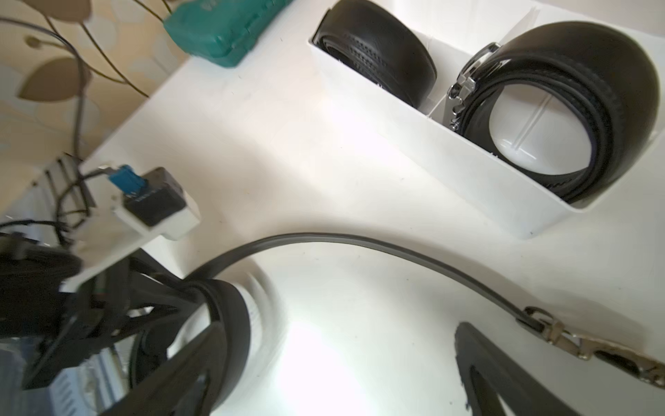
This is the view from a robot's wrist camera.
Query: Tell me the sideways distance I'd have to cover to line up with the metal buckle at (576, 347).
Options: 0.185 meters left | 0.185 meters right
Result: 0.185 meters right
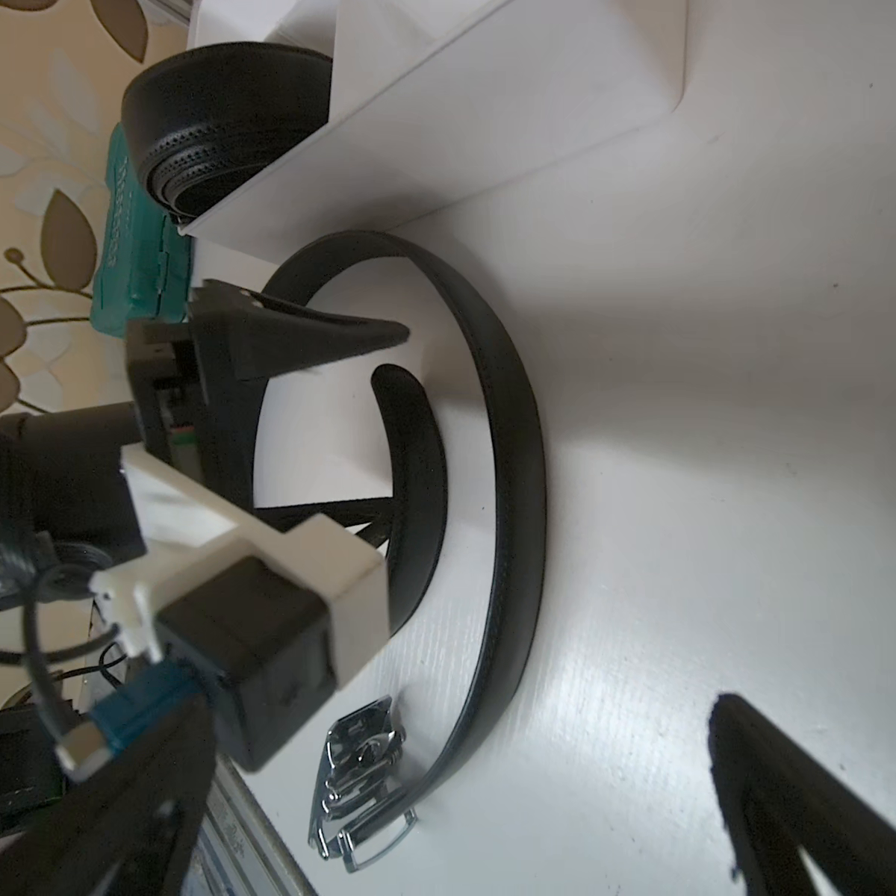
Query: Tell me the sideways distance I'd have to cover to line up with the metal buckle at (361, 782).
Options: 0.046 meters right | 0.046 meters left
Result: 0.046 meters left
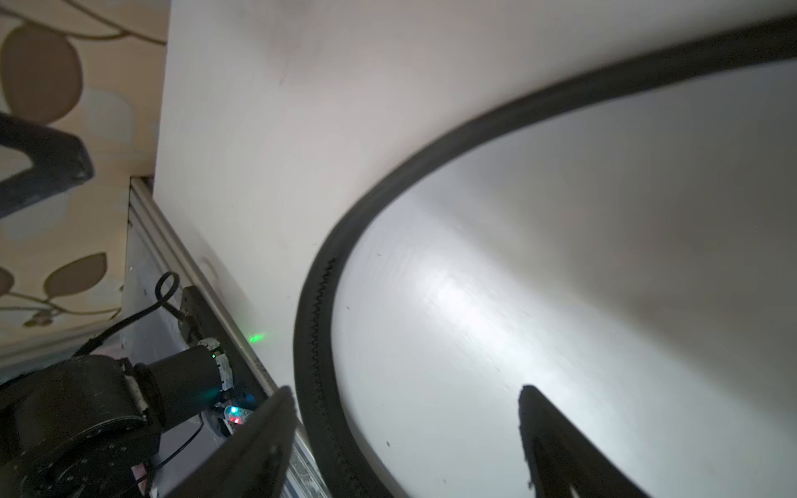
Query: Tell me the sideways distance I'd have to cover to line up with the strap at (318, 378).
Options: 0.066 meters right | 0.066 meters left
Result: 0.066 meters left
